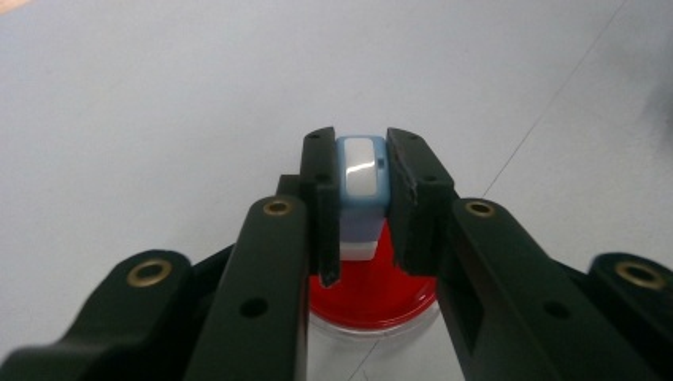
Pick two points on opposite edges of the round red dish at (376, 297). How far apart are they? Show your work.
Actual span ~ 2.9 cm
Opposite edges: (349, 262), (394, 325)
Span in pixels = sqrt((394 - 349)**2 + (325 - 262)**2) = 77 px
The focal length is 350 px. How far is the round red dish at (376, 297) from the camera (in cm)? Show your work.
Distance from the camera = focal length * actual span / span in pixels = 350 * 2.9 / 77 = 13.2 cm
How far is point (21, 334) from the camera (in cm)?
13.2
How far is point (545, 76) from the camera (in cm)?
21.2
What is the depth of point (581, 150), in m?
0.186
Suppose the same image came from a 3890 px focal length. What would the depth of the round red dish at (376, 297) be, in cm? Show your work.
Distance from the camera = focal length * actual span / span in pixels = 3890 * 2.9 / 77 = 146.5 cm
